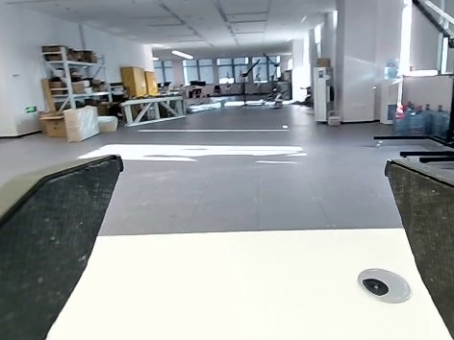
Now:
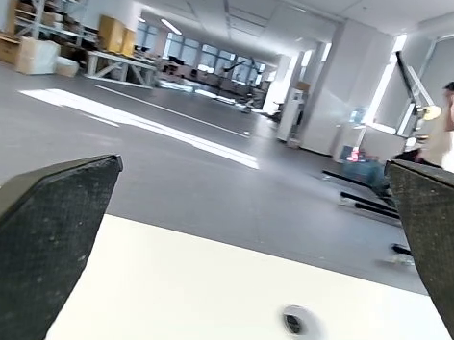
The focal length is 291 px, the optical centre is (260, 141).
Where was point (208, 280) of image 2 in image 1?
[280, 267]
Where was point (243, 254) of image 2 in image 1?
[307, 235]
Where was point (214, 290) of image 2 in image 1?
[288, 274]
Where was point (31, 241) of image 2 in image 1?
on the gripper
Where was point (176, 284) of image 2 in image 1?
[252, 278]
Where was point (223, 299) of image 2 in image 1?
[299, 280]
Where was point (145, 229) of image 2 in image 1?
[211, 238]
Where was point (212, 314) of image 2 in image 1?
[292, 296]
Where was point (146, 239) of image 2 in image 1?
[215, 247]
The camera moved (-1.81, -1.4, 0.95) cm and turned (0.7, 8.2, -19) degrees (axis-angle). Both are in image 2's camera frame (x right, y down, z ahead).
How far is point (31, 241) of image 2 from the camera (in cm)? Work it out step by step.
In image 1: it moves with the camera, so can't triangulate
Depth by eye ≈ 6.1 cm
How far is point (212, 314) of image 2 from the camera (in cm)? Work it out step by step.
In image 1: (292, 296)
Lens distortion: small
Without the rotation = (292, 296) rotated by (-0.7, -8.2, 19) degrees = (198, 297)
Disparity in y = 297 − 314 = -17 px
Pixels from centre = 297 − 141 = 156 px
Depth = (focal length × move down − pixels from centre × move ahead) / disparity = (291 × (-1.4) − 156 × 0.95) / (-17) = (-407.4 − 148.2) / (-17) = -555.6 / (-17) = 32.7 cm
